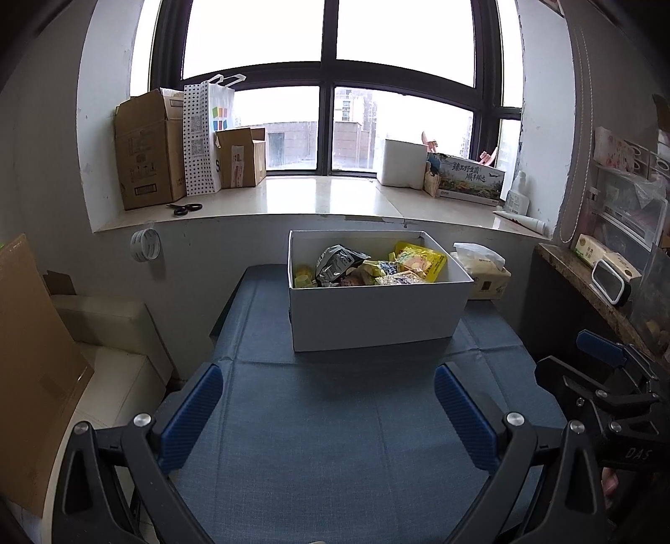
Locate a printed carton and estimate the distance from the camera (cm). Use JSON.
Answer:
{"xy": [469, 178], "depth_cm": 78.9}

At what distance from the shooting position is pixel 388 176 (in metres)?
0.864

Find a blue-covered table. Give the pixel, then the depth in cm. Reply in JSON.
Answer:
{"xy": [335, 440], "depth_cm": 27.8}

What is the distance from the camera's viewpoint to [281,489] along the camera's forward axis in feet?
0.719

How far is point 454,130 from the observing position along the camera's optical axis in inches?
36.47

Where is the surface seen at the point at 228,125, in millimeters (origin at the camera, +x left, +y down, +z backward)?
(398, -643, -796)

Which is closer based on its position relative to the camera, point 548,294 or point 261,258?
point 261,258

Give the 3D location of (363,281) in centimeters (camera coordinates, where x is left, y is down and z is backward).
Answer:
(-6.1, -1.5, -47.4)

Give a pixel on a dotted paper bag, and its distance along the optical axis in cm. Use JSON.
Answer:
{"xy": [207, 138], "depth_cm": 65.0}

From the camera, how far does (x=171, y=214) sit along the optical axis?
1.903 feet

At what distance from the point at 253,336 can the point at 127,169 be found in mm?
752

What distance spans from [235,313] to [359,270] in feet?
0.808

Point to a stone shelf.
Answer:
(586, 280)

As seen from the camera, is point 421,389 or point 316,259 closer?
point 421,389

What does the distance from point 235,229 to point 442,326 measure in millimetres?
491

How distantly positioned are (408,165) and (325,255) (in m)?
0.601

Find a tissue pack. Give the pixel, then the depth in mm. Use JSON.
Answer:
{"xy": [482, 272], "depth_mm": 486}

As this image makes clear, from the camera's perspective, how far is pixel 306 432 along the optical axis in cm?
28.4

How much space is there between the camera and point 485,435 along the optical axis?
0.207 feet

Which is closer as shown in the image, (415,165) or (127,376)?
(127,376)

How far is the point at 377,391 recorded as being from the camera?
34.1cm

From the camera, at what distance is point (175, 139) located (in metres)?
0.603

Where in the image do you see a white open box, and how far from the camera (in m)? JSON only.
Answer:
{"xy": [377, 318], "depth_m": 0.376}
